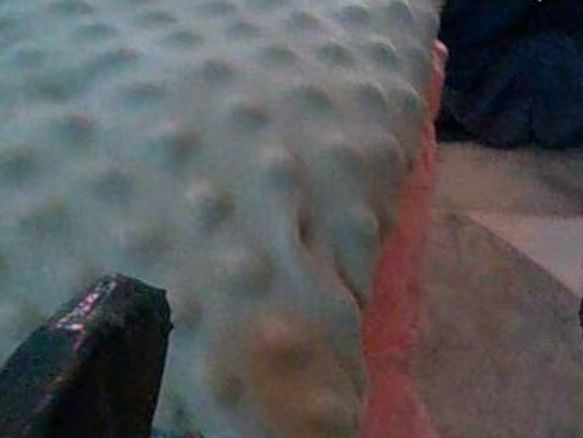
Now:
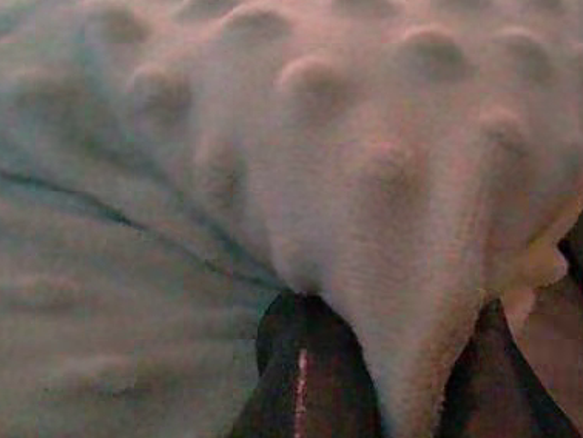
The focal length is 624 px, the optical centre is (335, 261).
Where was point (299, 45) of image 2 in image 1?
moved
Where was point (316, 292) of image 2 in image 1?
moved
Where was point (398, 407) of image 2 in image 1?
moved
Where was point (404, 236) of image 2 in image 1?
moved
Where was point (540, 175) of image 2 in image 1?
moved
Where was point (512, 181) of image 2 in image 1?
moved
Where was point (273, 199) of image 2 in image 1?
moved
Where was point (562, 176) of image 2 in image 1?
moved
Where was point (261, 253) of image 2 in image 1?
moved
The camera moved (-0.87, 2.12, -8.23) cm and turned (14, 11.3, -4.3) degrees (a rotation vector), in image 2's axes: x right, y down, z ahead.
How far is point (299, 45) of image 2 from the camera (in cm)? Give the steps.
Same point in image 1: it moved, so can't triangulate
Depth: about 8.9 cm
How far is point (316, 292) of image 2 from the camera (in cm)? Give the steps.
Same point in image 1: it moved, so can't triangulate
Depth: about 7.5 cm
